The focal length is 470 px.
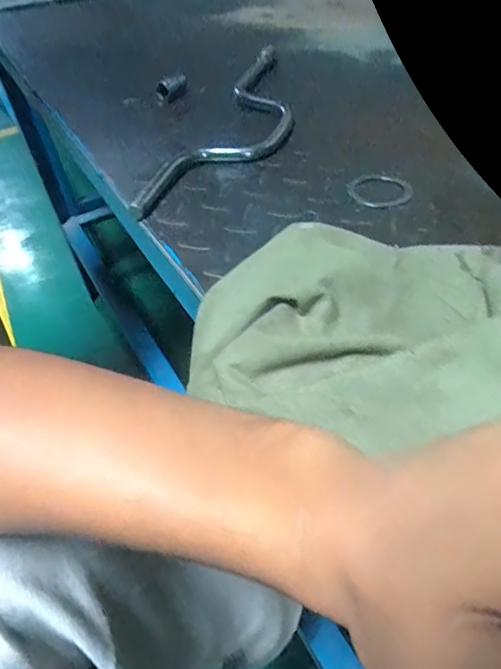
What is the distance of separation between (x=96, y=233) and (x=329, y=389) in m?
1.237

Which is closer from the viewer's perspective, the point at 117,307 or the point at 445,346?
the point at 445,346

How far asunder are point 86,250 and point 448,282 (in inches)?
49.23

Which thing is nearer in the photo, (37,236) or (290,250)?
(290,250)

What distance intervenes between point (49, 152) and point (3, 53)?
0.200 m

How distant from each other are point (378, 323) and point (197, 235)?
6.40 inches

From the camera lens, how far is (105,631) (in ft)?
0.723

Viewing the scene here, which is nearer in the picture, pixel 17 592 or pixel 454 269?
pixel 17 592

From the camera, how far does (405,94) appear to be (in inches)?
20.08

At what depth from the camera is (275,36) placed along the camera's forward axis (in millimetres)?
714

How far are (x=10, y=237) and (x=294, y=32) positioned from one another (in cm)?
138.4

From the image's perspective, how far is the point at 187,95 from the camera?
1.968ft

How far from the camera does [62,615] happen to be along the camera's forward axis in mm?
205

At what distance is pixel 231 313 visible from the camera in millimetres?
264

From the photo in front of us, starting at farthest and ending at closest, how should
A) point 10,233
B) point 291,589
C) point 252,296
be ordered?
point 10,233 > point 252,296 > point 291,589

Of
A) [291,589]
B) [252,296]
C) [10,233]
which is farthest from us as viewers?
[10,233]

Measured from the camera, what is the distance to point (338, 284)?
24.5 centimetres

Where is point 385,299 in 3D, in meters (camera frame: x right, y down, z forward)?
(0.072, -0.018, 0.250)

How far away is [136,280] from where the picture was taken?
1515mm

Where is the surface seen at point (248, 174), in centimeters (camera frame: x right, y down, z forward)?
(-0.2, -14.1, 41.5)

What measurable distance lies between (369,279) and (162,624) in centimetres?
24.0

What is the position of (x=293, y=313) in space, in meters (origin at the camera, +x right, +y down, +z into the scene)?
(0.023, -0.011, 0.251)

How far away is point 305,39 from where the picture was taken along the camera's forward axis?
2.362 feet
